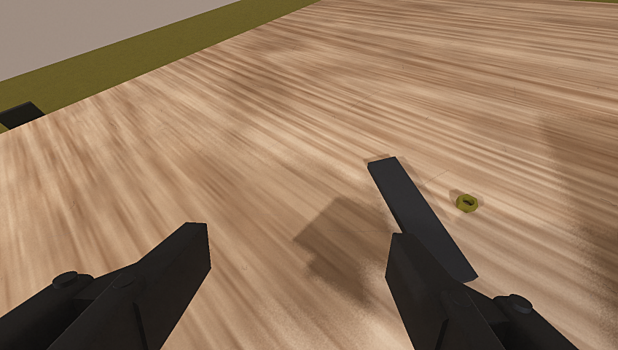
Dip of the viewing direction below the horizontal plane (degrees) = 49
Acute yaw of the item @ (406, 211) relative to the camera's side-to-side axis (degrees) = 77
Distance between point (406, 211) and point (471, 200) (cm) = 4
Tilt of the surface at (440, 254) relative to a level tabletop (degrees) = 0
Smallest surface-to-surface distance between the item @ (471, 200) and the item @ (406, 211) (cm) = 2
